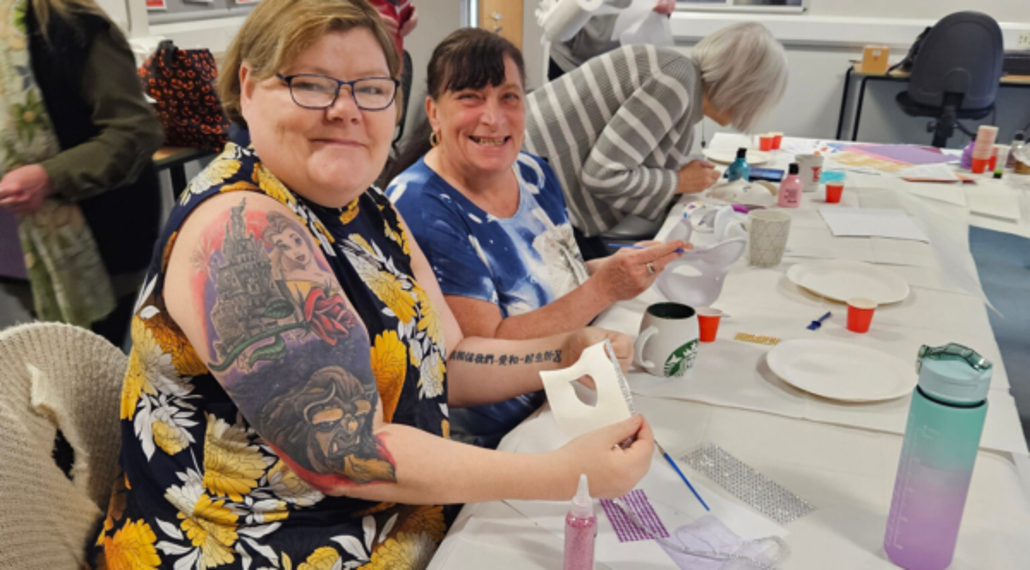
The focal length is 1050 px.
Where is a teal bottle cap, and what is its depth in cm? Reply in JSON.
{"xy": [953, 373], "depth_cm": 105.1}
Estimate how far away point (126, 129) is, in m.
2.03
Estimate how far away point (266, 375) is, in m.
1.08
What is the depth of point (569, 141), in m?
2.56
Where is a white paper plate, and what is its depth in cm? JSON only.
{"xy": [842, 369], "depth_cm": 154.5}
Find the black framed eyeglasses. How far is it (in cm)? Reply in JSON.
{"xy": [332, 91], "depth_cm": 120.7}
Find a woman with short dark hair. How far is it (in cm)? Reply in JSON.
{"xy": [503, 220], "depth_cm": 177.9}
